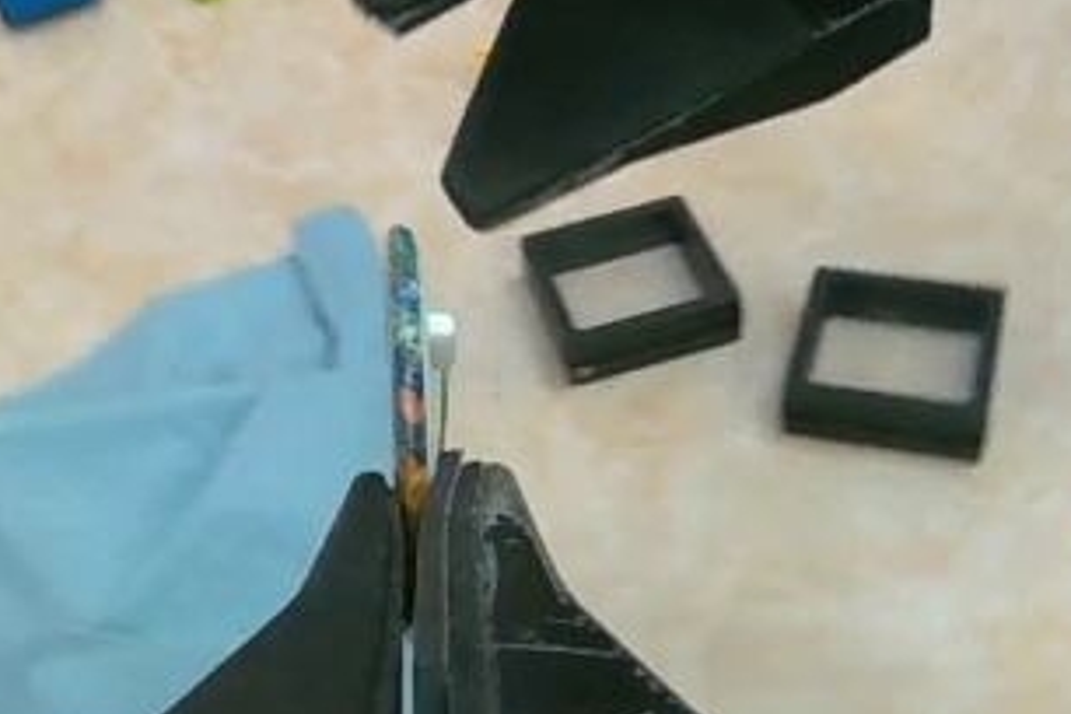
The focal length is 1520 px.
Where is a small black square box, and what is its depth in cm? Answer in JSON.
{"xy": [855, 414], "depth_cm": 52.2}
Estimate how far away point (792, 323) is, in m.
0.577
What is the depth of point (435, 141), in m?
0.695
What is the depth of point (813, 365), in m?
0.553
